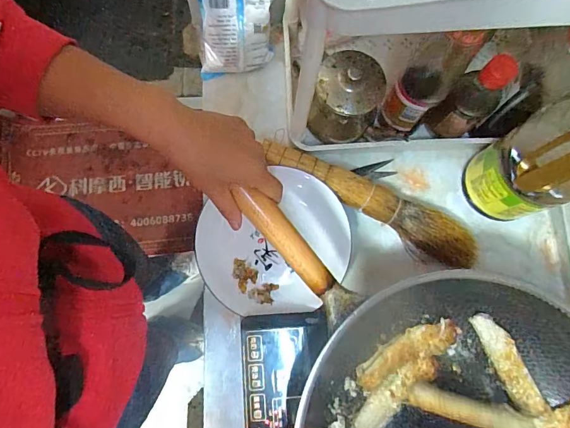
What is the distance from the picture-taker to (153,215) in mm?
1262

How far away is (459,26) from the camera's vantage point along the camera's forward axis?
0.285 m

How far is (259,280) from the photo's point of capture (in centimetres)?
50.8

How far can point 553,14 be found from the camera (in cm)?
27.9

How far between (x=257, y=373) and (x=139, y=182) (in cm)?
98.8

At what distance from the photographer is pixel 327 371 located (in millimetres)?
416

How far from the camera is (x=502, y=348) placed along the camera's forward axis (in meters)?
0.432

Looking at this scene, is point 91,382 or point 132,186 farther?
point 132,186

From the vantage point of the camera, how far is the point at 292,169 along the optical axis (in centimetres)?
49.8

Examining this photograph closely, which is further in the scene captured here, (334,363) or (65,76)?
(334,363)

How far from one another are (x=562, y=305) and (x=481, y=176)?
0.173m

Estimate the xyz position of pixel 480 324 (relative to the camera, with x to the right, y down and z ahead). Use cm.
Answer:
(21.0, 11.8, 43.3)

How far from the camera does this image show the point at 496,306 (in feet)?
1.361

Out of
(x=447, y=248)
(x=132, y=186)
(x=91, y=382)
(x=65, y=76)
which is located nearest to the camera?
(x=65, y=76)

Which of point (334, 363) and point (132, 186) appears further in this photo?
point (132, 186)

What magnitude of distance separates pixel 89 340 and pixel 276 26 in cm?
49.6

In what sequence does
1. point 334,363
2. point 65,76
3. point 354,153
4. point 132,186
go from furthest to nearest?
point 132,186
point 354,153
point 334,363
point 65,76

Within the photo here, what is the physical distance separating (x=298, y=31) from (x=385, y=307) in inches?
16.69

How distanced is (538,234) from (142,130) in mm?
503

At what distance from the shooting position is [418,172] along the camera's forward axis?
0.552 metres

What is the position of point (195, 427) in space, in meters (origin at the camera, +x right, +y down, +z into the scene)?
(-0.250, 0.589, 1.087)

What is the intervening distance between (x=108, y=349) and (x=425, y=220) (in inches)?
14.99

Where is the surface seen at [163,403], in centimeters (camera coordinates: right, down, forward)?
(-35.8, 55.4, 114.7)
